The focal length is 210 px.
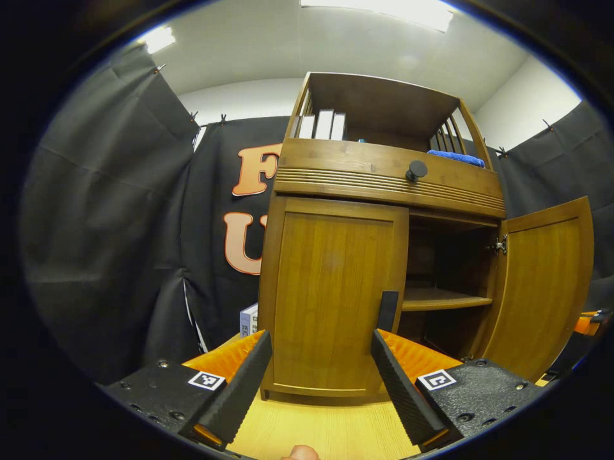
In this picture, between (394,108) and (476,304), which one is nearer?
(476,304)

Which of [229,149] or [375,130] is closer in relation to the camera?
[375,130]

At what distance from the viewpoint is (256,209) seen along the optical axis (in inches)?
37.53

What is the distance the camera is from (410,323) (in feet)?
2.15

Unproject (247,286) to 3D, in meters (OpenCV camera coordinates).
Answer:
(-0.300, 0.315, 0.949)

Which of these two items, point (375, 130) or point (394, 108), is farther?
point (375, 130)

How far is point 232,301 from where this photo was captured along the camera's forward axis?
0.96 meters

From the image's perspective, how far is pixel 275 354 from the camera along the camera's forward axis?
35.8 centimetres

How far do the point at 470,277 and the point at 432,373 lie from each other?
1.835 feet

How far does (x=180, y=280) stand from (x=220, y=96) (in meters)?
2.28

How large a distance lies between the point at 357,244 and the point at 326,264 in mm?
74

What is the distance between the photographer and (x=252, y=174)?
38.69 inches

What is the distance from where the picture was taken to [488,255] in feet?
1.23

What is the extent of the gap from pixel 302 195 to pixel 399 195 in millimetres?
197

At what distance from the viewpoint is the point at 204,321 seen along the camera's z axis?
94.6cm

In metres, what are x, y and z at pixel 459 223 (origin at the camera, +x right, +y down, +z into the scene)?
(0.378, -0.020, 0.406)

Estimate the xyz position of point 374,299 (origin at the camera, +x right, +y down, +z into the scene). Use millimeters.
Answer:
(130, 154, 362)

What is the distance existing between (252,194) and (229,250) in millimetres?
333

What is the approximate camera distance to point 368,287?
14.45 inches

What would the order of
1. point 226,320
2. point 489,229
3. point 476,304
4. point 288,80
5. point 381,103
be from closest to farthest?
1. point 476,304
2. point 489,229
3. point 381,103
4. point 226,320
5. point 288,80

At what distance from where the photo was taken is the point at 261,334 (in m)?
0.14

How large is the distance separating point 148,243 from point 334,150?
0.86 metres

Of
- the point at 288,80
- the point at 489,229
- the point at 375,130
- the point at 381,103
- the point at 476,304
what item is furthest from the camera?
the point at 288,80
